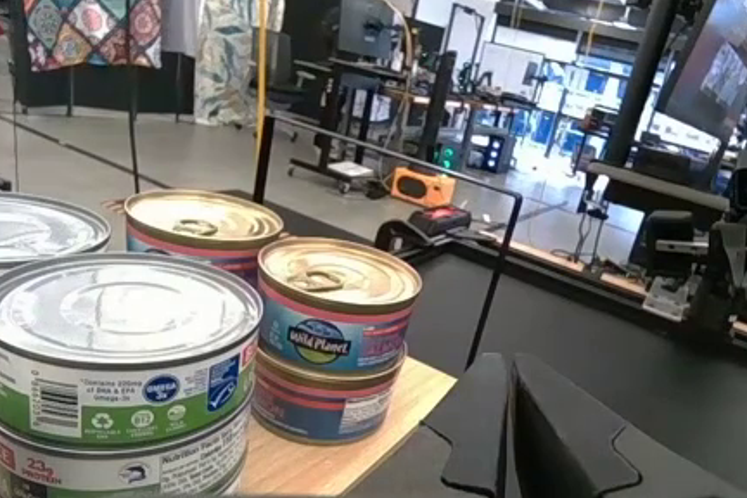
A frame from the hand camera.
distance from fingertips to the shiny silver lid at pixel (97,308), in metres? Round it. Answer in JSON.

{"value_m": 0.14}

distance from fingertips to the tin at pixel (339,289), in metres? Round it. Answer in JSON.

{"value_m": 0.18}

